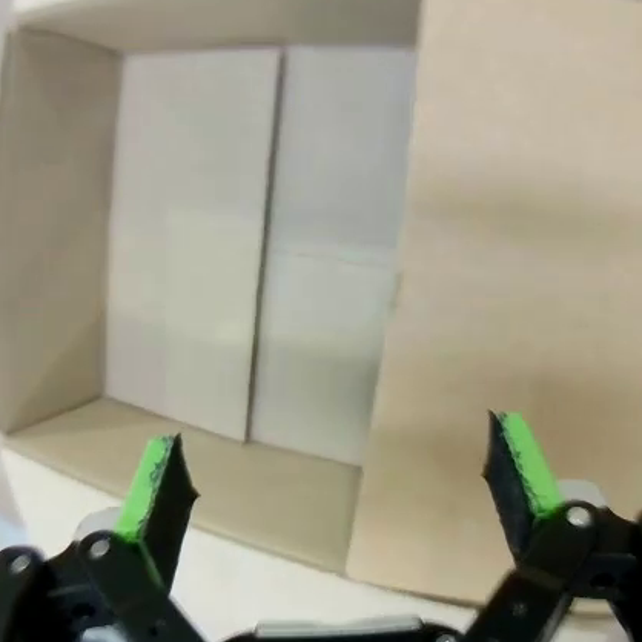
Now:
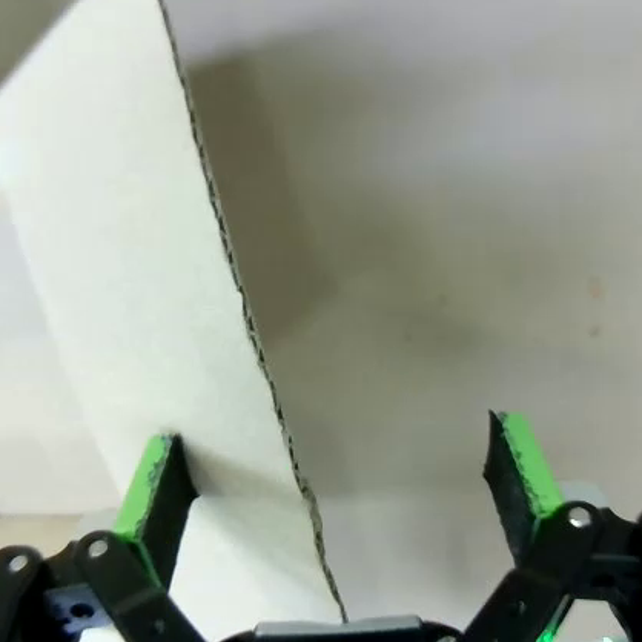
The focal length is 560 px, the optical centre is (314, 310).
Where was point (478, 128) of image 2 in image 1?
out of view
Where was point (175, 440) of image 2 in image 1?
on the gripper
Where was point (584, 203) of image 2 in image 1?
out of view
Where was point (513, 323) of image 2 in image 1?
out of view
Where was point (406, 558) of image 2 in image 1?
out of view
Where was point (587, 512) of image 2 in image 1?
on the gripper
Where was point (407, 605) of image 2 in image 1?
out of view
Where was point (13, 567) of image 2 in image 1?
on the gripper
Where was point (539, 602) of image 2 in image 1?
on the gripper
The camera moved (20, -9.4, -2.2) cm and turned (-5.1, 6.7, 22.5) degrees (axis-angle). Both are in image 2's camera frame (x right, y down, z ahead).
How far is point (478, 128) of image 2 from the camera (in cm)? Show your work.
In image 1: out of view, so can't triangulate
Estimated depth: about 23.9 cm
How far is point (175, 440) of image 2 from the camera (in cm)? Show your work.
In image 1: it moves with the camera, so can't triangulate
Estimated depth: about 13.8 cm
